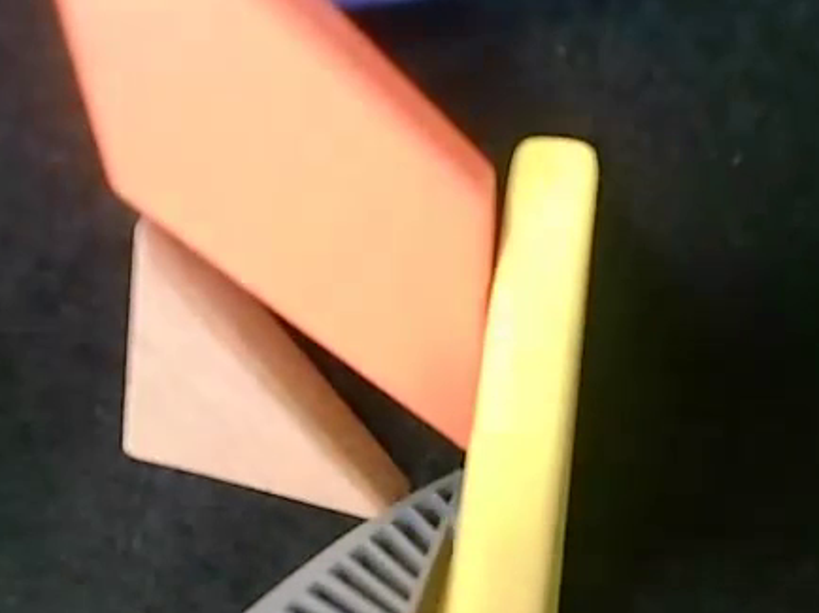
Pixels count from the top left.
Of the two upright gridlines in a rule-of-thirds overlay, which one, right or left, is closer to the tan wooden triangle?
left
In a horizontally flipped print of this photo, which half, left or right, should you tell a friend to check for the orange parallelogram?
right
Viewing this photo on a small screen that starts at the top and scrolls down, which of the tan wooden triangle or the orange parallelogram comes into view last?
the tan wooden triangle
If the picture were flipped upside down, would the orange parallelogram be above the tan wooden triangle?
no
